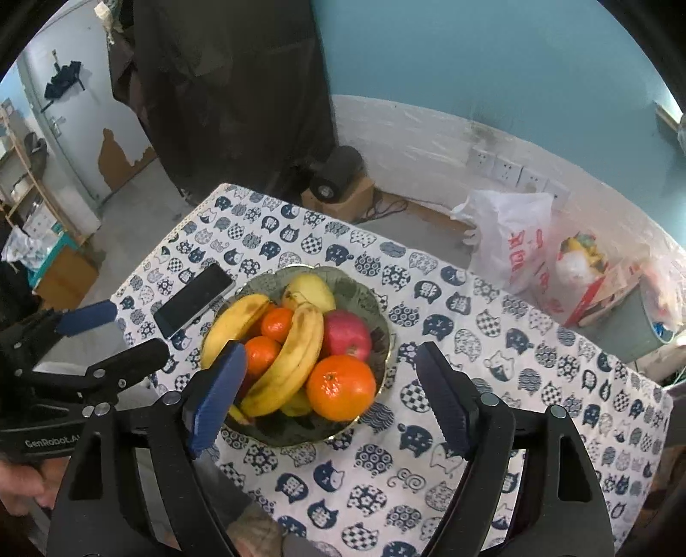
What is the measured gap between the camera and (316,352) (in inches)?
9.75

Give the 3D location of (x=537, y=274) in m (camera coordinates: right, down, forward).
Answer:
(0.635, -0.011, 0.633)

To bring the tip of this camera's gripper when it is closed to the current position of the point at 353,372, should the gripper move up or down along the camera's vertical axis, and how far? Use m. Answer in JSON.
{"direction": "down", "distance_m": 0.050}

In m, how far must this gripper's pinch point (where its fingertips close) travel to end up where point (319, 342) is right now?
0.129

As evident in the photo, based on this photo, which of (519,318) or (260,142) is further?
(260,142)

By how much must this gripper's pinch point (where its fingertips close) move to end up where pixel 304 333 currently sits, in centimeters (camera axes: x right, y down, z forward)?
(-2.7, 1.8, 12.5)

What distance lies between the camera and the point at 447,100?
572mm

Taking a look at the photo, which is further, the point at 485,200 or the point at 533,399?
the point at 485,200

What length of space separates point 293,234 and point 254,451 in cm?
35.5

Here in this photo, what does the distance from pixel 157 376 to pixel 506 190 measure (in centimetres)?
96.7

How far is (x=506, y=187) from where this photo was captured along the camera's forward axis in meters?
0.642

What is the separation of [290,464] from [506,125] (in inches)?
33.78

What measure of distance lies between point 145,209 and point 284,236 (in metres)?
1.555

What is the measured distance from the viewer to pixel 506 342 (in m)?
0.291

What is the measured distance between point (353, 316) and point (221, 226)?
36.6cm

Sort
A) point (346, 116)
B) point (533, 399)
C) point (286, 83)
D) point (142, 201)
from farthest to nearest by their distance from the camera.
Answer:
point (142, 201) > point (346, 116) > point (286, 83) > point (533, 399)

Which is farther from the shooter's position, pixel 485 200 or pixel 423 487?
pixel 485 200

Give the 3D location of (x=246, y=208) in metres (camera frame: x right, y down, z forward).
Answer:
(-0.178, -0.145, 0.521)

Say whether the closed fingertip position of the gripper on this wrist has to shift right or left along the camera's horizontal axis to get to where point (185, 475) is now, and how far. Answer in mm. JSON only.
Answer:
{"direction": "left", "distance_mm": 38}

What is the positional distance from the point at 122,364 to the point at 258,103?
72.0 cm

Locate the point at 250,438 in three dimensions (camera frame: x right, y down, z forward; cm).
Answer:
(-8.7, 17.3, 23.8)

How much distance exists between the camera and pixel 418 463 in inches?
9.02

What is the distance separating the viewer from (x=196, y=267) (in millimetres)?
464

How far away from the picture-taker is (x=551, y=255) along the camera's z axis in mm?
546

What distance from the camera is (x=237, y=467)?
24.4cm

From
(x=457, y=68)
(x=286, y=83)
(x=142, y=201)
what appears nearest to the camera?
(x=457, y=68)

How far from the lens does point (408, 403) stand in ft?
0.866
